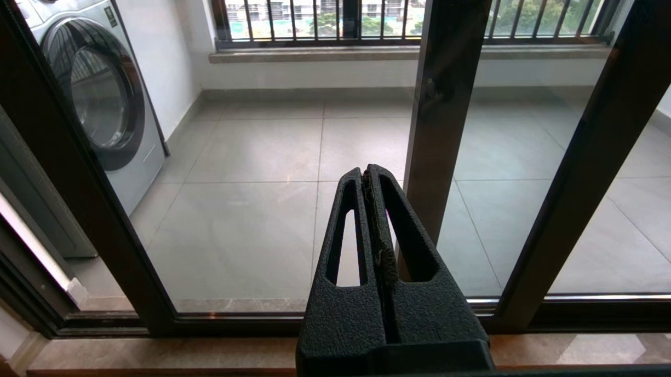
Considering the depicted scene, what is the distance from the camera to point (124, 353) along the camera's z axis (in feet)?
3.25

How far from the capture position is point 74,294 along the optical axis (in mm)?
1079

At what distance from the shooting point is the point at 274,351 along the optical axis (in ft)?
3.22

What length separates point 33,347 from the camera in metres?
0.95

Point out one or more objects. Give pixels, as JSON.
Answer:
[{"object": "door glass", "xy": [247, 209]}]

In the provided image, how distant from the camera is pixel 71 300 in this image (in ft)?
3.49

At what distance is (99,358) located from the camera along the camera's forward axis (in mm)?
976

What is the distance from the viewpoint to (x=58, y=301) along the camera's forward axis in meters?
1.02

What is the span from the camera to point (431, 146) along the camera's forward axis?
65.0cm
